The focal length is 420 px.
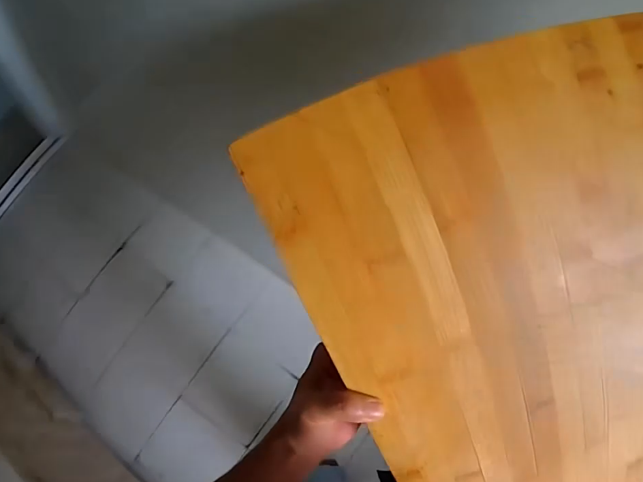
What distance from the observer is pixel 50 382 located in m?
1.172

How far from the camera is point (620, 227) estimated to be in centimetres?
22.4

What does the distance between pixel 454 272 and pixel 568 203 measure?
0.086 m

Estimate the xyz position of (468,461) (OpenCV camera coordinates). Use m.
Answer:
(0.116, 0.171, 0.281)

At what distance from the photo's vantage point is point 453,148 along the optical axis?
227 millimetres

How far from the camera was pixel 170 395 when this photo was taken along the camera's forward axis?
1330mm

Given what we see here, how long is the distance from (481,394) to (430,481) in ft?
0.314

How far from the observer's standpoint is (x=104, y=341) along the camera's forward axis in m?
1.359

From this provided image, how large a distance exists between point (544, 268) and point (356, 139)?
0.141 m

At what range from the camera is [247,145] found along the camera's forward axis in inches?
9.33

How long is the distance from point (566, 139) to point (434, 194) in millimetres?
91

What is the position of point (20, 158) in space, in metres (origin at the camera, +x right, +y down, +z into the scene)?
(-1.403, -0.449, 1.570)

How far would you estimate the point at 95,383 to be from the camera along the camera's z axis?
50.17 inches

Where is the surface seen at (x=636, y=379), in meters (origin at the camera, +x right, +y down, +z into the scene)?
(0.252, 0.100, 0.250)

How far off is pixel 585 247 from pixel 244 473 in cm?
32.8

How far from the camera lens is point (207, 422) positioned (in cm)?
133.3

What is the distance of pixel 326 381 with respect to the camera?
281mm

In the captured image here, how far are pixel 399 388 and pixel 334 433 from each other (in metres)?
0.068
